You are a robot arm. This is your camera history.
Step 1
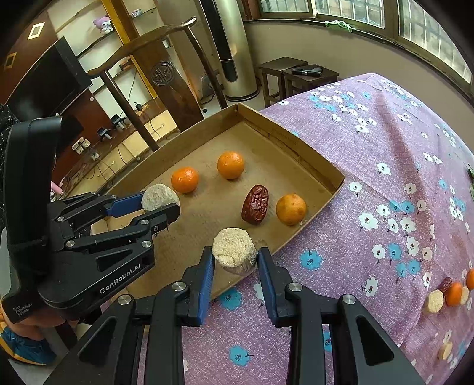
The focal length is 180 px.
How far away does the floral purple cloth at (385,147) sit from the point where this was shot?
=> approximately 21.8 centimeters
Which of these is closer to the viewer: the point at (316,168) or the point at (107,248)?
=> the point at (107,248)
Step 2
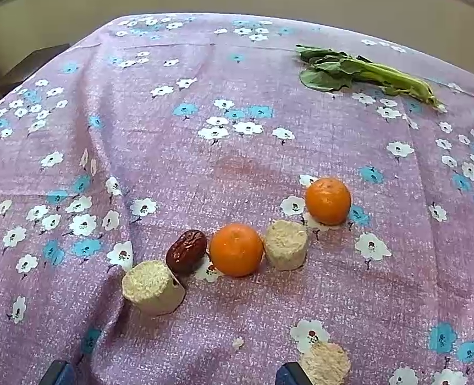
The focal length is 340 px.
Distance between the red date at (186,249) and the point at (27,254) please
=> approximately 14.2 centimeters
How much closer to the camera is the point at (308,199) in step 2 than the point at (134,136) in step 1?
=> 109.5 centimeters
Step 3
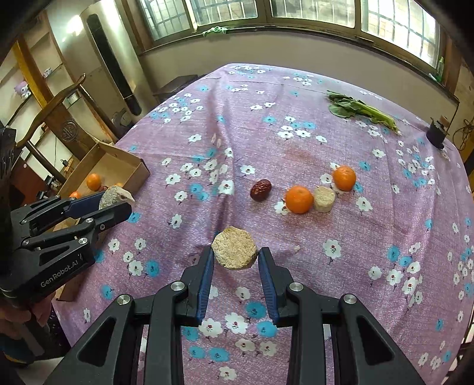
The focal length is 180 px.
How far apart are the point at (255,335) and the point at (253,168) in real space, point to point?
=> approximately 22.5 centimeters
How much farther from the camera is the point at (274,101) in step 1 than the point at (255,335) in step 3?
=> 123.5 centimeters
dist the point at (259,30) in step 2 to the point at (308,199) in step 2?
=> approximately 38.2 centimeters
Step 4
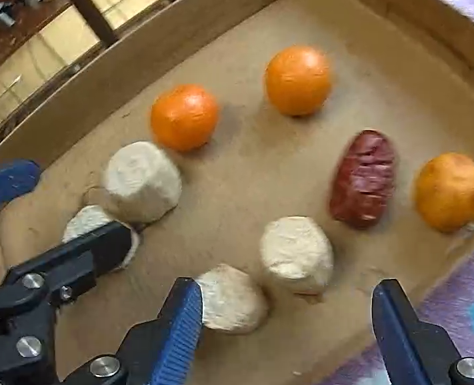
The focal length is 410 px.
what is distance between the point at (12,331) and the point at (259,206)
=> approximately 12.9 centimeters
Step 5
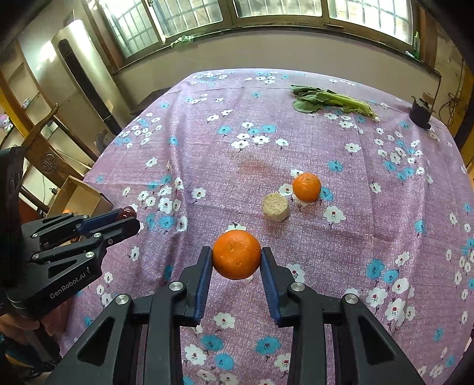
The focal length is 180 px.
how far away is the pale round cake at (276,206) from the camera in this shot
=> approximately 19.3 centimeters
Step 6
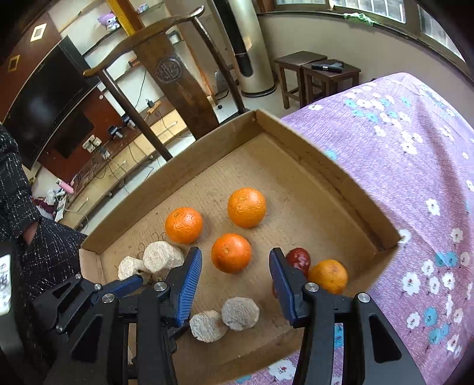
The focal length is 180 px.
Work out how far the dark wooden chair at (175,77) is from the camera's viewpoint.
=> approximately 47.9 centimeters
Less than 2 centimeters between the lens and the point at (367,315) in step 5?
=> no
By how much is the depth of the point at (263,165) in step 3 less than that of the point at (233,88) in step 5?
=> 13.6 centimeters
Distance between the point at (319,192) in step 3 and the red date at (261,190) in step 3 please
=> approximately 7.5 centimeters
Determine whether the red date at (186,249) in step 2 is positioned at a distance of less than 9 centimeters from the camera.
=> no
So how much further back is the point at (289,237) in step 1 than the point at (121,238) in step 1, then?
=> approximately 8.4 centimeters
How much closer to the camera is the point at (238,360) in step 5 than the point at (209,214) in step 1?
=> 8.7 centimeters
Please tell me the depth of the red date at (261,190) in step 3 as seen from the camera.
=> approximately 22.9 centimeters
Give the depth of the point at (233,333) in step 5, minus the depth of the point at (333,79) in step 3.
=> -24.4 centimeters
